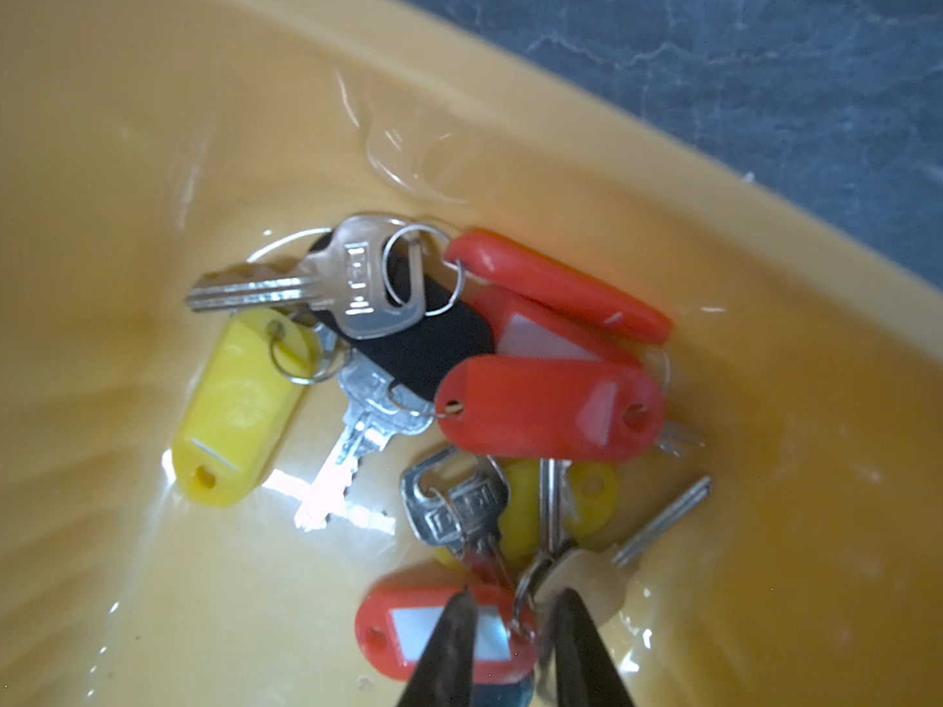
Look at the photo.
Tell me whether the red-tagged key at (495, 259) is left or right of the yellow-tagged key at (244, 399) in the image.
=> Right
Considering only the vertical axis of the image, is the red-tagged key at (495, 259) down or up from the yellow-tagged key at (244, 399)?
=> Up
